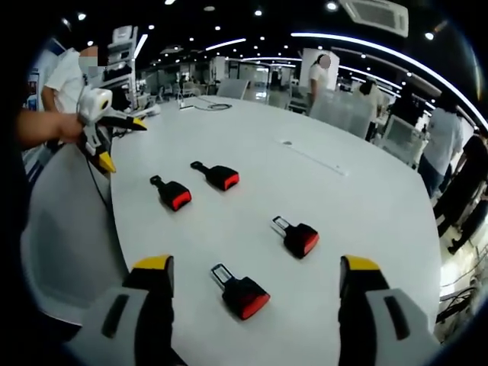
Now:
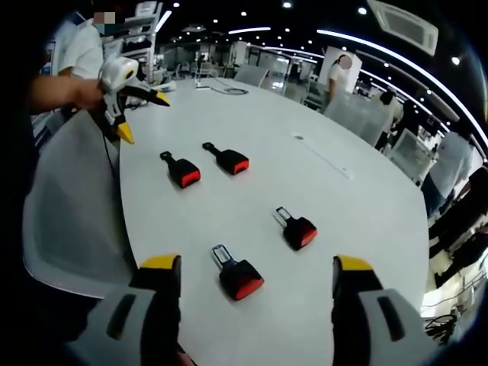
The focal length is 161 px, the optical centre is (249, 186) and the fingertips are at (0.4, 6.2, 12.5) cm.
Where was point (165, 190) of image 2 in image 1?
[157, 214]
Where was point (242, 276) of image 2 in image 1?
[246, 294]
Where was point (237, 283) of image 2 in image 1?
[242, 302]
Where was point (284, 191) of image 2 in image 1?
[278, 199]
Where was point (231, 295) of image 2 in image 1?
[237, 314]
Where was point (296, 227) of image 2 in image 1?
[297, 235]
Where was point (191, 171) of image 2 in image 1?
[181, 193]
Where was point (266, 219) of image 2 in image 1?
[264, 231]
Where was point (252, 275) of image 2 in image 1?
[257, 292]
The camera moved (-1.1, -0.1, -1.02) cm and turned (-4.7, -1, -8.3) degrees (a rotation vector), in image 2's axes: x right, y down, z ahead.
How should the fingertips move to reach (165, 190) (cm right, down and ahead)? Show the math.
Match in image 1: (157, 214)
Lens distortion: too large to triangulate
Depth ≈ 30.4 cm
Right of the camera ≈ -17.7 cm
Down from the camera ≈ 0.9 cm
From the fingertips = (right, down, depth) - fingertips = (-17.7, 0.9, 30.4) - (0.4, 6.2, 12.5) = (-18.1, -5.3, 17.9) cm
Between the fingers? no
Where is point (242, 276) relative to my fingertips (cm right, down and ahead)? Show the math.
Match in image 1: (246, 294)
Lens distortion: too large to triangulate
Depth ≈ 18.7 cm
Right of the camera ≈ -0.9 cm
Down from the camera ≈ 11.8 cm
From the fingertips = (right, down, depth) - fingertips = (-0.9, 11.8, 18.7) - (0.4, 6.2, 12.5) = (-1.3, 5.6, 6.2) cm
Between the fingers? no
